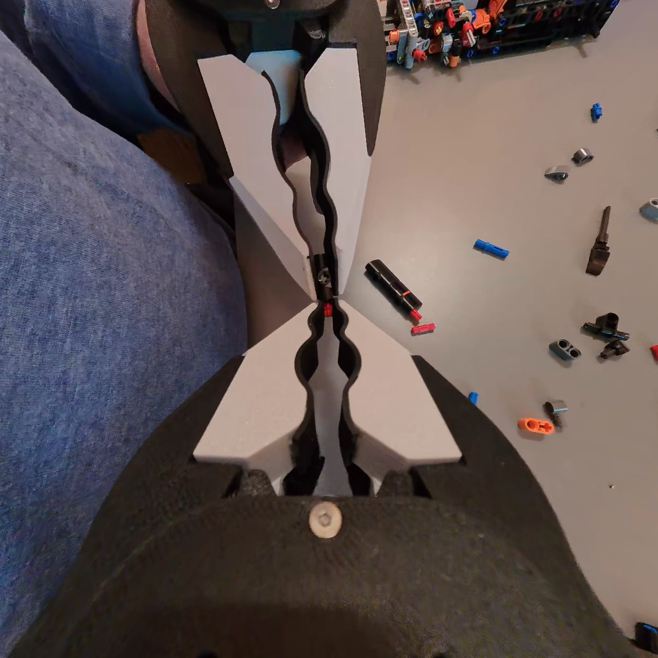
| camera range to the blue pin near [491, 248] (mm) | 202 |
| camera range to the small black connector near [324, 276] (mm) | 140 |
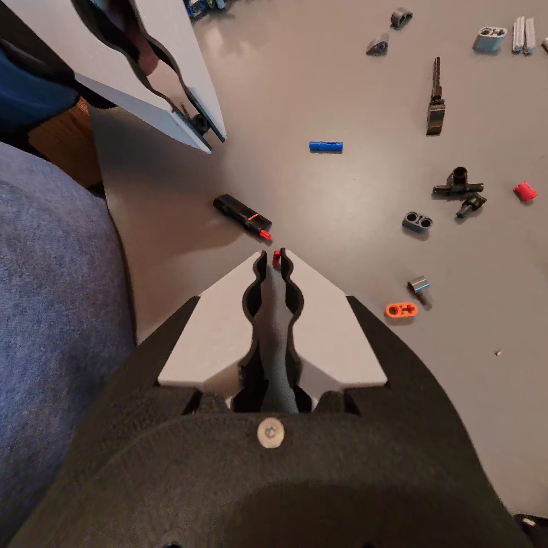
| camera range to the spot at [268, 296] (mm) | 156 |
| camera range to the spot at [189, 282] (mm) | 176 |
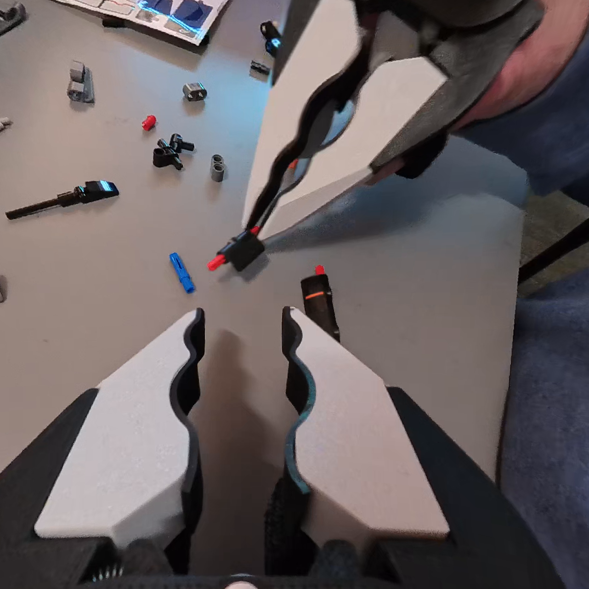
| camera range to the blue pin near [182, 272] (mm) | 191 |
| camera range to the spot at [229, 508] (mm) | 141 |
